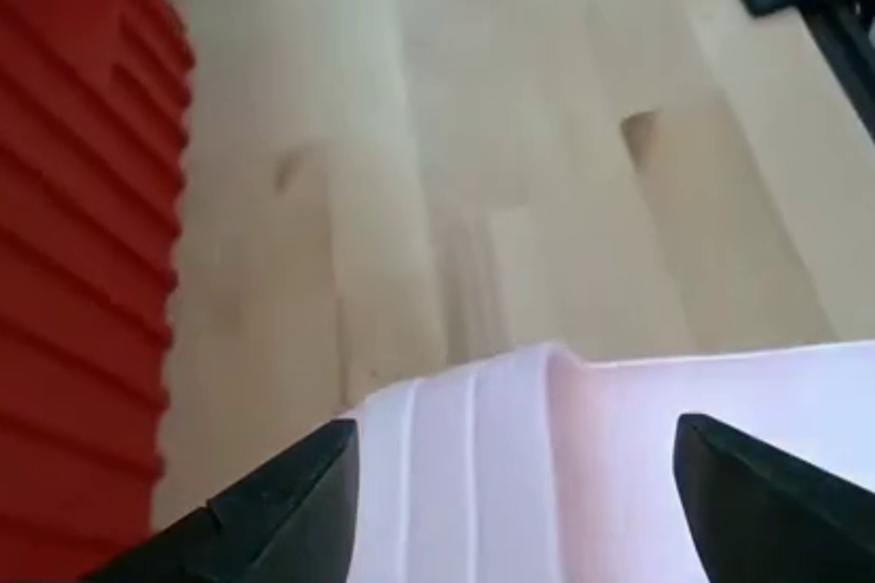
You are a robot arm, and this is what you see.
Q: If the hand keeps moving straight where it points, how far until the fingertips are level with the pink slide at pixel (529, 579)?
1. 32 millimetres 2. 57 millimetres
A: 2
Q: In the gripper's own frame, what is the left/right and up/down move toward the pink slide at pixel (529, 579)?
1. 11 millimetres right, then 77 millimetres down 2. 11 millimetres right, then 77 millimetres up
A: 1
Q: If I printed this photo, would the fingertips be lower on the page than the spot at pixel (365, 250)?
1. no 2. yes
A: 2
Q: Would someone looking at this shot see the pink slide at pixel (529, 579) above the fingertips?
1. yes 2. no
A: 2
